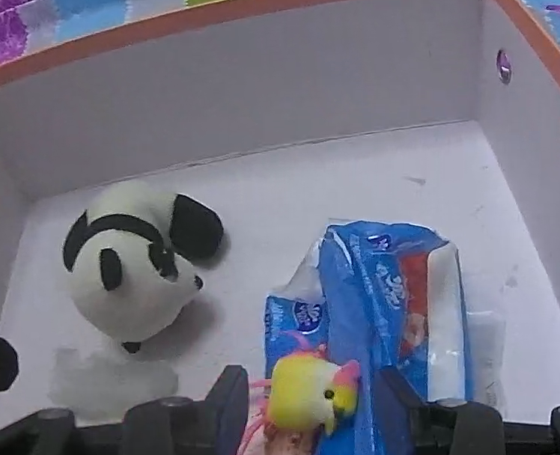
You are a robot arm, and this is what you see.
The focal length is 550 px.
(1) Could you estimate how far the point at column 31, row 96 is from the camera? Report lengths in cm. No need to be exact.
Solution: The point at column 31, row 96 appears at a camera distance of 32 cm.
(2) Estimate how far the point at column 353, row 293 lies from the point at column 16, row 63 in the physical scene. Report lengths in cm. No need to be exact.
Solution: The real-world distance between the point at column 16, row 63 and the point at column 353, row 293 is approximately 25 cm.
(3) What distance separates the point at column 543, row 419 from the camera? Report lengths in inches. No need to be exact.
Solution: Relative to the camera, the point at column 543, row 419 sits at a depth of 9 in.
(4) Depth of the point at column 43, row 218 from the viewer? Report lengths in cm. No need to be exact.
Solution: The point at column 43, row 218 has a depth from the camera of 38 cm.
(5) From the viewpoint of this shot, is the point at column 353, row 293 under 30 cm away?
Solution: Yep
